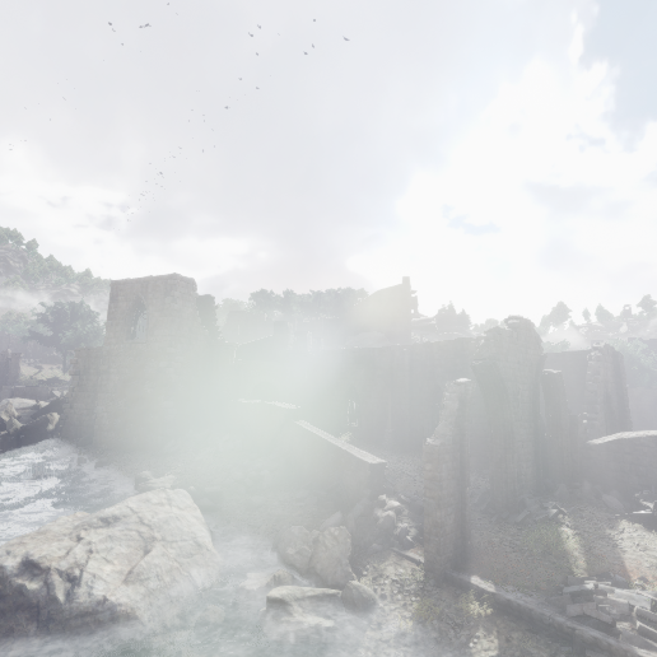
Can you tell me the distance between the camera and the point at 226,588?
1298 centimetres

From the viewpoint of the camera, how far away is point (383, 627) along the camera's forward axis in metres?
10.5

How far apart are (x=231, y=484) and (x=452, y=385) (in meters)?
11.9

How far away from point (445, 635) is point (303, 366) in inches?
1004

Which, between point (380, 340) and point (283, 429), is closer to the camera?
point (283, 429)

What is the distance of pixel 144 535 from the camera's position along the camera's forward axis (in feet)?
41.3

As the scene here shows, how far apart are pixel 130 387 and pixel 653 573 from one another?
27544 mm

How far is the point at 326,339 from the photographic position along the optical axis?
6829 cm

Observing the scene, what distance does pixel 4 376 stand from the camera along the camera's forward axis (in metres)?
50.7

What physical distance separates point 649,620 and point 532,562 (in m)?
3.22

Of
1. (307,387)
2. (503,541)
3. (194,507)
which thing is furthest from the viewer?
(307,387)

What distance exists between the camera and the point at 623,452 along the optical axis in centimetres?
1775

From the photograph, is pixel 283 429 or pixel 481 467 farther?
pixel 481 467

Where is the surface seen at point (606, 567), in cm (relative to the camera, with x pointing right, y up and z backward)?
(788, -678, -1121)

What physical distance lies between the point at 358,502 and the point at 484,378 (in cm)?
681

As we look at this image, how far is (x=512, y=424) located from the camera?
15160mm

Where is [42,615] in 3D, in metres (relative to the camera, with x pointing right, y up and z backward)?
(-6.43, -6.50, -9.57)

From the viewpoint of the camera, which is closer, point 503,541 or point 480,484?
point 503,541

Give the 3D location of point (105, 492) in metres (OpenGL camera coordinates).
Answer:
(-11.08, -8.18, -20.90)

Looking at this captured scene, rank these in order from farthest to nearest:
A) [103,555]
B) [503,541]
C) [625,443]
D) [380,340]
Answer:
[380,340], [625,443], [503,541], [103,555]

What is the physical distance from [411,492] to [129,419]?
1922cm

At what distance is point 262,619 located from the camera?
35.7ft

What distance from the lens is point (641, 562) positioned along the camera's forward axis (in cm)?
1148
